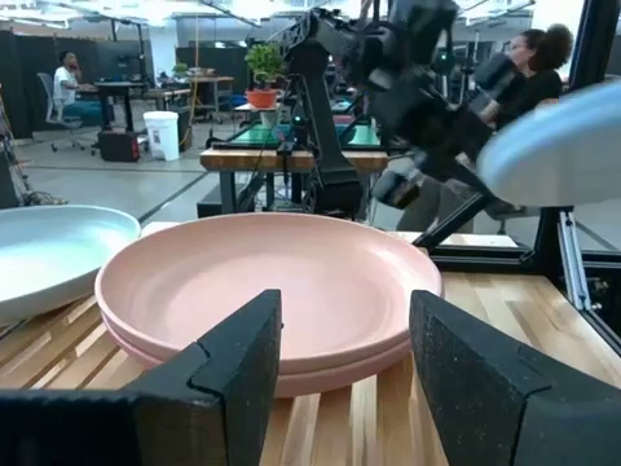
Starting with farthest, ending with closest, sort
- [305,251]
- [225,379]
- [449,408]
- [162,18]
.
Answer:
[162,18]
[305,251]
[449,408]
[225,379]

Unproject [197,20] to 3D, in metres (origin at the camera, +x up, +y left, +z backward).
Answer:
(2.312, 1.231, -4.558)

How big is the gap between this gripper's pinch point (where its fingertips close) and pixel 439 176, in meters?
0.340

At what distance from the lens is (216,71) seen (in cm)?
475.1

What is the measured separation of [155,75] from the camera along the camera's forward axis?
4.707 metres

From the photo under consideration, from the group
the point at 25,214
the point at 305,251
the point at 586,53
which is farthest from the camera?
the point at 586,53

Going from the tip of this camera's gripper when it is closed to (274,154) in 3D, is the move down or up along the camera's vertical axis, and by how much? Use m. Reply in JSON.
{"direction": "up", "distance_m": 0.348}

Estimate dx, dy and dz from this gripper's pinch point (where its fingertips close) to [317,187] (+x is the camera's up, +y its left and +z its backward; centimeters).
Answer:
(9.3, 0.0, -55.6)

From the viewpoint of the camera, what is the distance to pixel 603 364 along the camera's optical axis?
1.605 feet

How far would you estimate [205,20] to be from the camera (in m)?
4.556

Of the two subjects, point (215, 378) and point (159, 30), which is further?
point (159, 30)

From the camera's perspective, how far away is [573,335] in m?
0.545

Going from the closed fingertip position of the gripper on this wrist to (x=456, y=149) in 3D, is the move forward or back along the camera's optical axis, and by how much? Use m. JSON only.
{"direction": "forward", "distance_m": 0.301}

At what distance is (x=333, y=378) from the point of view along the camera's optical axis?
6.67 inches

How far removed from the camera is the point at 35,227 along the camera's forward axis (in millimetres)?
372

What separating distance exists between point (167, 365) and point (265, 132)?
82.97 inches

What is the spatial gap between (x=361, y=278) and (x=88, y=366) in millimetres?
169

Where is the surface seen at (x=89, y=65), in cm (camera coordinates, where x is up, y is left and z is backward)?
(182.1, 240.0, -455.4)

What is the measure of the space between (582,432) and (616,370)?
0.557 metres

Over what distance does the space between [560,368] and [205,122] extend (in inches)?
205.53

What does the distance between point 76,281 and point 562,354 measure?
0.533m

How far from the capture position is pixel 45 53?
4.371 m

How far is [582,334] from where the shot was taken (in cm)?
54.8

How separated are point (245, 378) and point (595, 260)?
2.748 feet

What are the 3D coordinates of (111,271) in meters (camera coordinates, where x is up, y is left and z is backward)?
(-0.021, 0.107, -0.224)

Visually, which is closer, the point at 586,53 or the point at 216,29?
the point at 586,53

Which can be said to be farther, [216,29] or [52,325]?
[216,29]
